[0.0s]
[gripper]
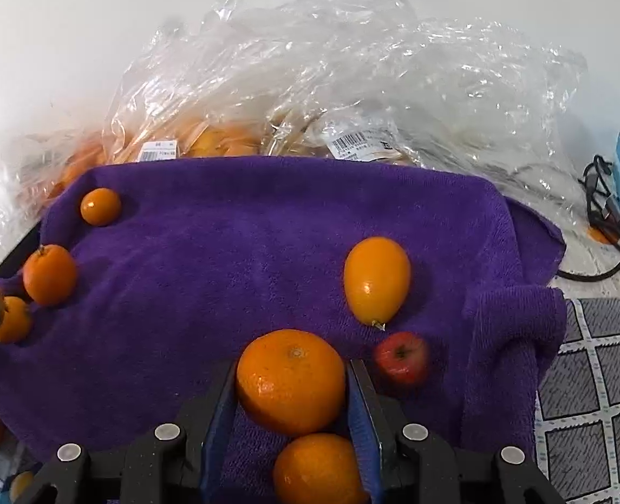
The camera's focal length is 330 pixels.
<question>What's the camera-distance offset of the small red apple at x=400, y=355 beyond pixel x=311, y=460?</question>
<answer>3.3 centimetres</answer>
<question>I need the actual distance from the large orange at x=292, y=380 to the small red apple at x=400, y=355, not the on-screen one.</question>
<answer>4.5 centimetres</answer>
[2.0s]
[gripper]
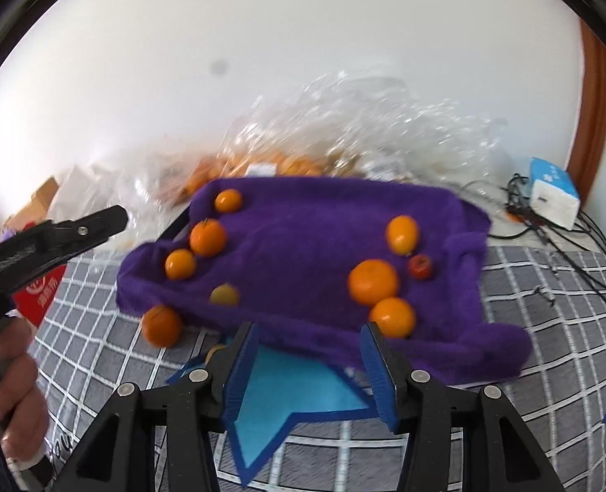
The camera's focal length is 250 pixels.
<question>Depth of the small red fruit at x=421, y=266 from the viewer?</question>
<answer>20.1 centimetres</answer>
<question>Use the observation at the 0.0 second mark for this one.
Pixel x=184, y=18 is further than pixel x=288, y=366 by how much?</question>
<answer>16.9 centimetres</answer>
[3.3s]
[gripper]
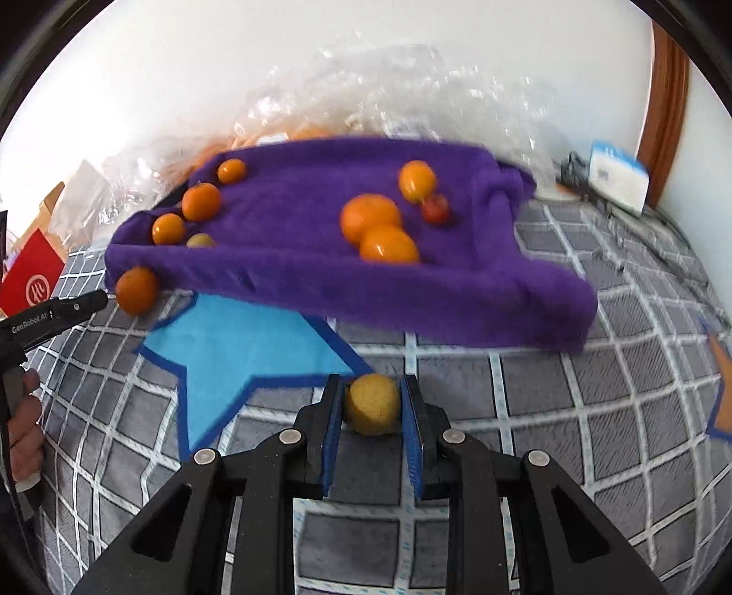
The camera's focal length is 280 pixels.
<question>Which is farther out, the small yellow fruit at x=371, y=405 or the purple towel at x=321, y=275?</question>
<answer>The purple towel</answer>
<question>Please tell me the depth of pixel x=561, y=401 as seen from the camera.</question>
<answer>11.0 centimetres</answer>
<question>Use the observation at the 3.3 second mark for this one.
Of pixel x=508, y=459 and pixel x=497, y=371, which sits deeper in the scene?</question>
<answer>Pixel x=497, y=371</answer>
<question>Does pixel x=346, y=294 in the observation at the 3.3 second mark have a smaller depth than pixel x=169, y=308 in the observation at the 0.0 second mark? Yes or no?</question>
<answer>Yes</answer>
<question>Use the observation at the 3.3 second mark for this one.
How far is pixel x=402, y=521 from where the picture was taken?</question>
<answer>8.7 centimetres</answer>
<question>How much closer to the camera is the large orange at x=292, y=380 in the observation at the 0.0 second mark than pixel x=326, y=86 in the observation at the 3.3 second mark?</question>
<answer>20.1 centimetres</answer>
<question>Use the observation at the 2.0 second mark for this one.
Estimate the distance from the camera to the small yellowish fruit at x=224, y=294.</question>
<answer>20.1 centimetres</answer>
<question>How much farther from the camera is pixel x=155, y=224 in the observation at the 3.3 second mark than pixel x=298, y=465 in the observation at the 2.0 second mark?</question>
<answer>7.8 centimetres</answer>
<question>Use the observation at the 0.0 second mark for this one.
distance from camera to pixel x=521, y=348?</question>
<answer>9.9 centimetres</answer>
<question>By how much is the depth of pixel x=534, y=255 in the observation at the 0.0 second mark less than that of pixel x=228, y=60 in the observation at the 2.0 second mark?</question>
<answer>16.8 centimetres</answer>
